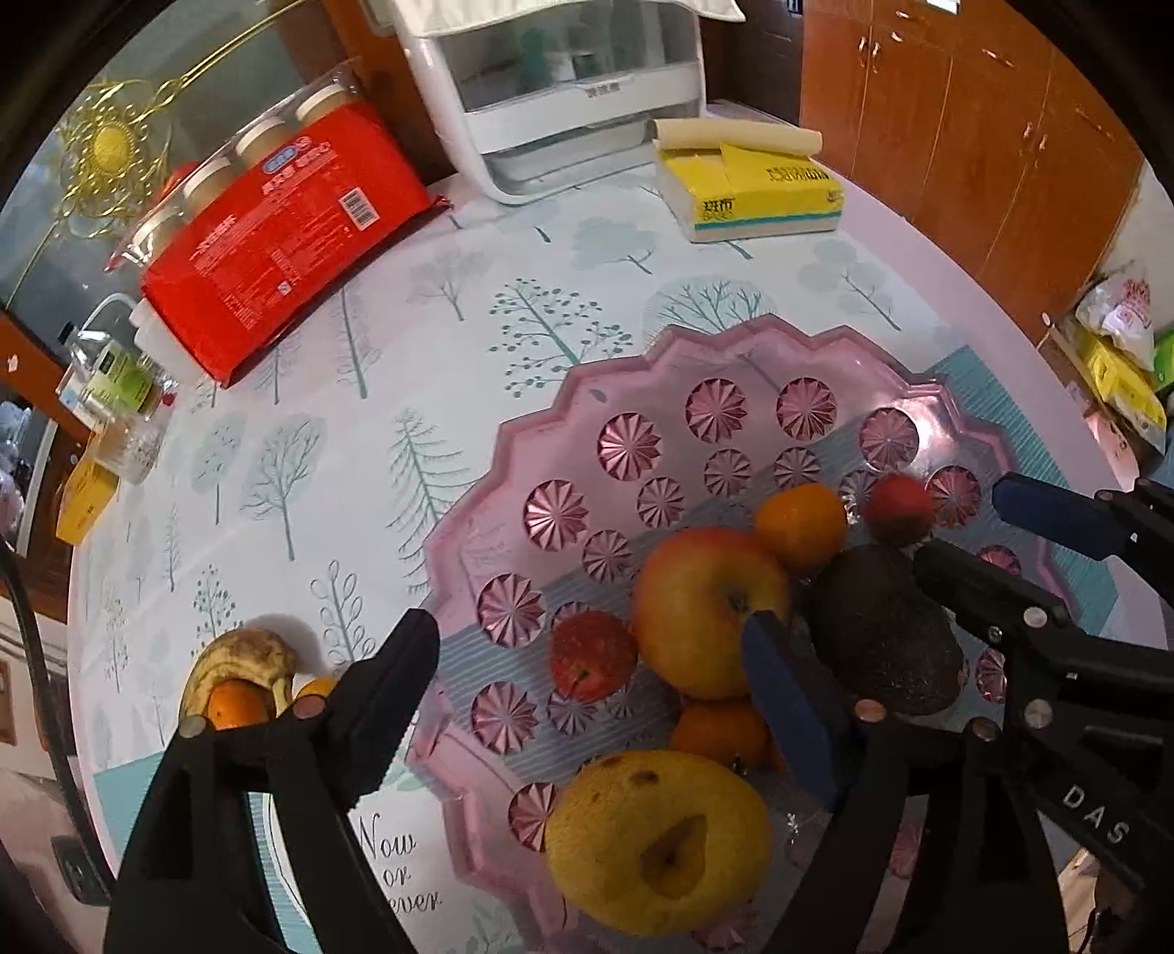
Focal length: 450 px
open gripper how much for the small dark red apple at pixel (593, 655)? Answer: approximately 3.2 cm
Compare the red package at pixel (279, 221) with the small dark red apple at pixel (593, 655): which one is closer to the camera? Answer: the small dark red apple
Could you estimate how far the white printed plate at pixel (397, 859) is from the camera? Answer: approximately 16.8 cm
How far do you reckon the red package at pixel (279, 221) is from the browned banana at pixel (235, 661)? Answer: approximately 36.0 cm
What distance is the yellow fruit at pixel (661, 837) from the camera at? Answer: approximately 9.9 cm
